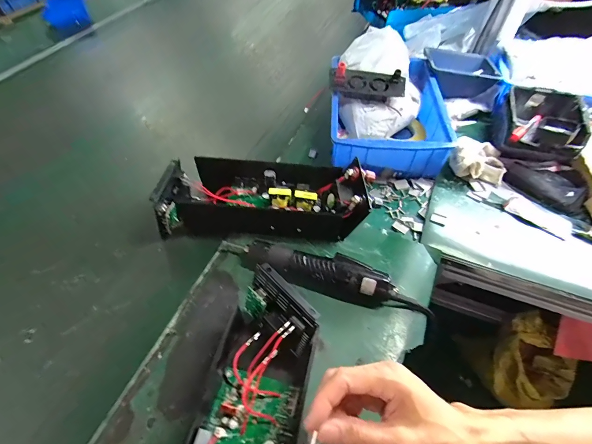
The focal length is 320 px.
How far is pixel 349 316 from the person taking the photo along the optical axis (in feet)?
1.38

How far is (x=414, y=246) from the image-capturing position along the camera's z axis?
47.9 cm

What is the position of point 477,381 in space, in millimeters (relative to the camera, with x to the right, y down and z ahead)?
(577, 507, 1023)

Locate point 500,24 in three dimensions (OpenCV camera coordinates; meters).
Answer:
(0.406, -0.392, 0.637)

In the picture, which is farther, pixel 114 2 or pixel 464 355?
pixel 114 2

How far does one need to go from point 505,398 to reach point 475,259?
669 mm

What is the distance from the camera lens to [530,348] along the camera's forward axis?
941 millimetres

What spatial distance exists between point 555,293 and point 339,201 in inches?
12.49

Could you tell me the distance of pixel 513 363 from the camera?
0.86 meters

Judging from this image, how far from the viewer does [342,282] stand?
41.8 centimetres

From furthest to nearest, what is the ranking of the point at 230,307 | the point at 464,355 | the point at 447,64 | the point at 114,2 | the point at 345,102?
1. the point at 114,2
2. the point at 464,355
3. the point at 447,64
4. the point at 345,102
5. the point at 230,307

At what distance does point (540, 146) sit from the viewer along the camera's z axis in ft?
1.73

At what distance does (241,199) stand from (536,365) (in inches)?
39.16

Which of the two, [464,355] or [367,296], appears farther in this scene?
[464,355]

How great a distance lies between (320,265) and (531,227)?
13.45 inches

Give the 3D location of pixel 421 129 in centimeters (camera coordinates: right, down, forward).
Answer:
(24.5, -18.0, 62.9)

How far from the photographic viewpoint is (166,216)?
1.522 feet

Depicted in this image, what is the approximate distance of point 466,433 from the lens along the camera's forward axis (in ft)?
0.83

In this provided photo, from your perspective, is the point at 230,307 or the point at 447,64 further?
the point at 447,64

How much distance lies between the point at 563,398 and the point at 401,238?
81.3 cm

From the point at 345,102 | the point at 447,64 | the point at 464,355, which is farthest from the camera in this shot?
the point at 464,355

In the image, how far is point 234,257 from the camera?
472mm

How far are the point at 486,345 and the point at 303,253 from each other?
88.9cm
